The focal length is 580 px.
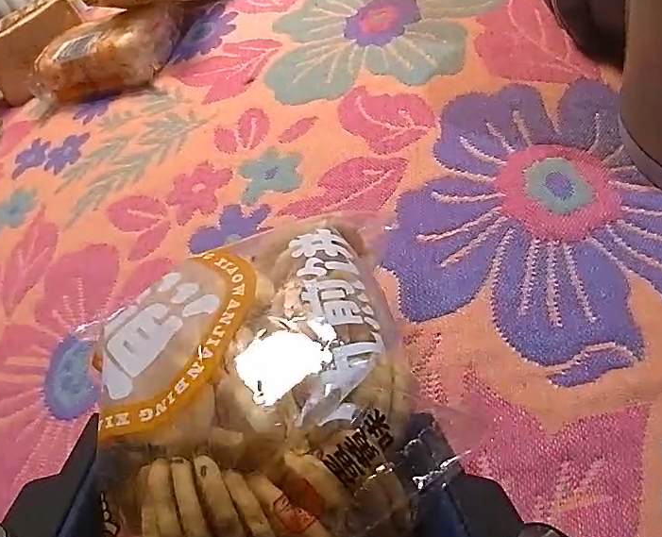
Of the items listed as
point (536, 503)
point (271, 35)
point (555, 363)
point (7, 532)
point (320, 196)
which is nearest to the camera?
point (7, 532)

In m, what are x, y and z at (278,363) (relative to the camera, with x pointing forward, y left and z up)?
(0.091, 0.008, -0.015)

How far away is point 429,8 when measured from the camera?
260 millimetres

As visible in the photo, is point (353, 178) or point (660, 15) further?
point (353, 178)

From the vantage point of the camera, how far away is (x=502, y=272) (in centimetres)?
15.4

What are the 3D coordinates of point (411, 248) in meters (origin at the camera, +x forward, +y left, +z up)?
(0.170, -0.024, 0.006)

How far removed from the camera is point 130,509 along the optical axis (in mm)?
85

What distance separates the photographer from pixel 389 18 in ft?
0.865

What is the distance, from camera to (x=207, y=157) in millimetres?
231

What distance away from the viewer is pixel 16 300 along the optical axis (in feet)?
0.681

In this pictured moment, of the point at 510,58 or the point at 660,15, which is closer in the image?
the point at 660,15

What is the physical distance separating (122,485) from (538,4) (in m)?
0.256

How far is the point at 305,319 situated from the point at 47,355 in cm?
13.1

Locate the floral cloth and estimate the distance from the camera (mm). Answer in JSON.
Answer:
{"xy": [544, 231], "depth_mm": 159}

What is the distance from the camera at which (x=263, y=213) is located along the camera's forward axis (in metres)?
0.198

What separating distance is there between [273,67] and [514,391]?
0.641ft

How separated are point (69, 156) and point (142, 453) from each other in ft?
0.751

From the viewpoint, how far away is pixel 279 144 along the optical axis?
223 mm
